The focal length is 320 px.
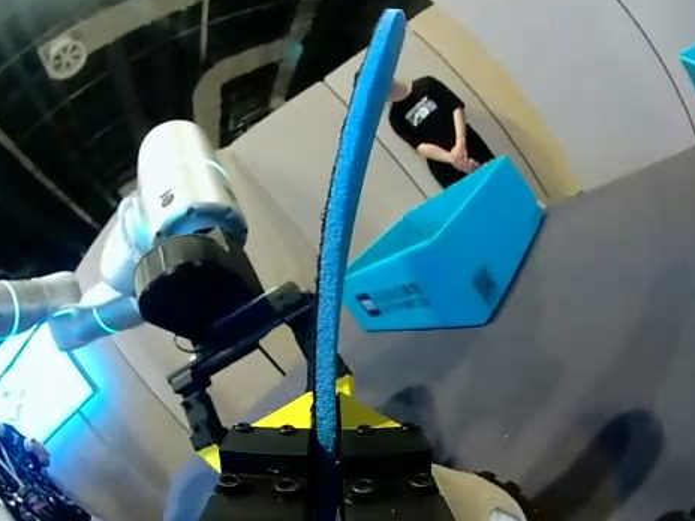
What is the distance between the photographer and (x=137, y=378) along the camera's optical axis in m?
1.502

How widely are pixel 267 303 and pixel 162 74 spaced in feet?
16.247

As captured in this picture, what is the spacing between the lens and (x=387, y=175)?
2024 mm

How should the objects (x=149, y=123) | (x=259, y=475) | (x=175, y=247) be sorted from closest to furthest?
(x=259, y=475) < (x=175, y=247) < (x=149, y=123)

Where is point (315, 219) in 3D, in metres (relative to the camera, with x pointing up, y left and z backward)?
(0.260, 0.200, -1.964)

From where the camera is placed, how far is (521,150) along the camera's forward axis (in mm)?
1955

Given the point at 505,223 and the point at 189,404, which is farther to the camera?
the point at 505,223

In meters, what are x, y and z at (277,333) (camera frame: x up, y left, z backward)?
(-0.382, 0.365, -1.601)

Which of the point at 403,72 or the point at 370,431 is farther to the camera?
the point at 403,72

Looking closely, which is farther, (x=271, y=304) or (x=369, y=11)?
(x=369, y=11)

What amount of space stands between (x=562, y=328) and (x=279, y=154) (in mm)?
1932

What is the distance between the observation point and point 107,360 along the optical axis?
142.2 cm

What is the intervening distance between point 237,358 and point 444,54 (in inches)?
94.72

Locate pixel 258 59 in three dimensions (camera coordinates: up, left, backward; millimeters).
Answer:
(3351, 1398, -4283)

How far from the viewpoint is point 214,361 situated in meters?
0.215

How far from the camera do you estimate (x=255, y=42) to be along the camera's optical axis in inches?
157.85

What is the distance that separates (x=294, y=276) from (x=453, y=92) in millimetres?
1660

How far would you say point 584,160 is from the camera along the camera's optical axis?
1.216m

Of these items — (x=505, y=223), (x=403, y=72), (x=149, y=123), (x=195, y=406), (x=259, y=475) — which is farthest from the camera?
(x=149, y=123)

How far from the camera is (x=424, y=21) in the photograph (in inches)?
70.53

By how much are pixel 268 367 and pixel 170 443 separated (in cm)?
86.7

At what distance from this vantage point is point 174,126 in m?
0.313

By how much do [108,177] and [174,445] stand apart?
4783mm
